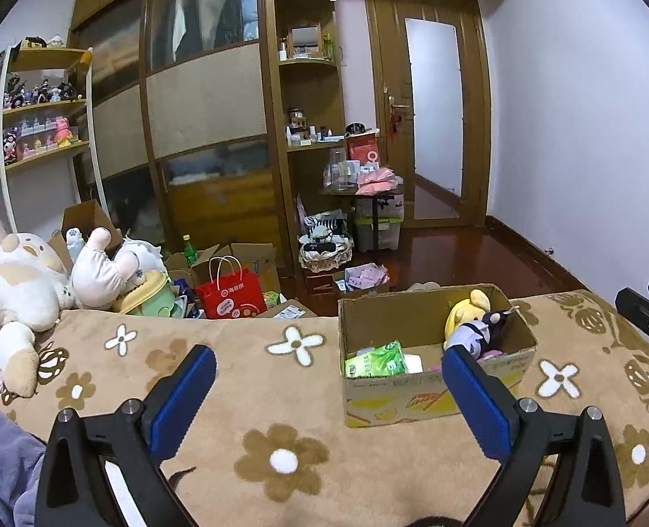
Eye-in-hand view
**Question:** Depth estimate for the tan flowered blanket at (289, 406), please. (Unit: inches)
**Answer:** 14in

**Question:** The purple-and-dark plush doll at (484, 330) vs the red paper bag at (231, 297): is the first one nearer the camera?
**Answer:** Yes

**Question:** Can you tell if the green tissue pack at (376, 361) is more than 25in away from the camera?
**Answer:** No

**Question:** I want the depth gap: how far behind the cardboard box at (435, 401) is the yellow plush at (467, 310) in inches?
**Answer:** 3in

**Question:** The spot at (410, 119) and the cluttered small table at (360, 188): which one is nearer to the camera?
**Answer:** The cluttered small table at (360, 188)

